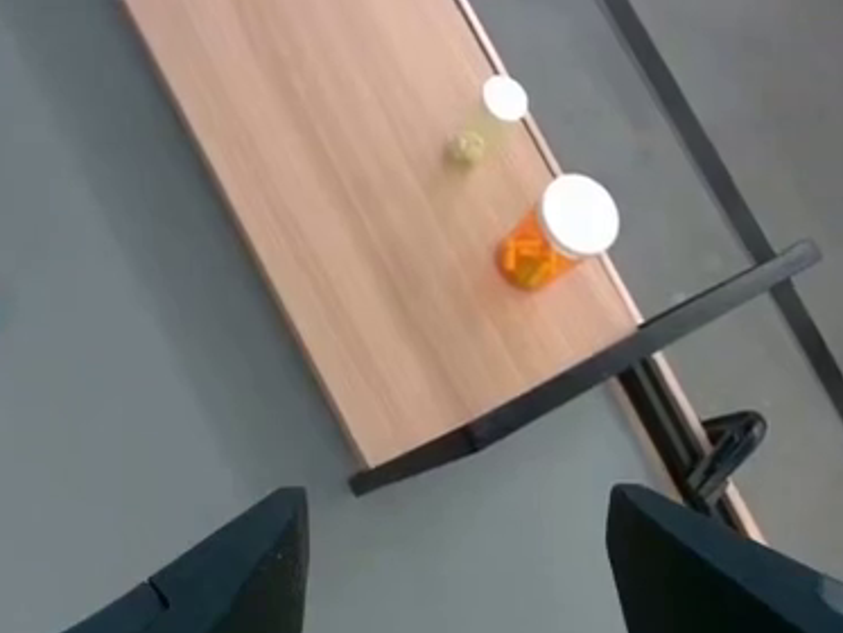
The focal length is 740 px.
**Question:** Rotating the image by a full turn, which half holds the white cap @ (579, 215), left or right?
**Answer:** Right

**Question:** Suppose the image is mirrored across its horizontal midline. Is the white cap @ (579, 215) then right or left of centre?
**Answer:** Right

